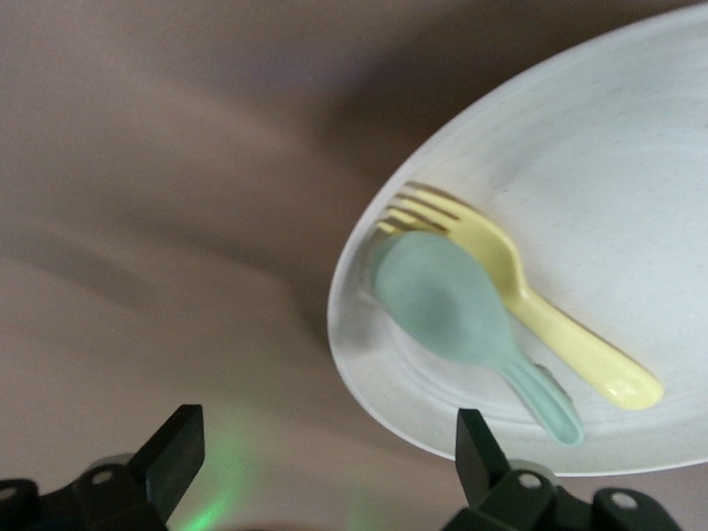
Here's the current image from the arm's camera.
From the look of it, the spot at pixel x=444, y=35 is 11.3 centimetres from the camera.
Of the spot at pixel x=63, y=334 and the spot at pixel x=136, y=145, the camera is farther from the spot at pixel x=63, y=334.
From where the picture was taken, the spot at pixel x=325, y=212 is about 15.2 centimetres away.
As the crow flies, the spot at pixel x=491, y=84 to the spot at pixel x=136, y=145 is 11.2 centimetres.
The spot at pixel x=221, y=25 lies at roughly 11.4 centimetres from the camera.
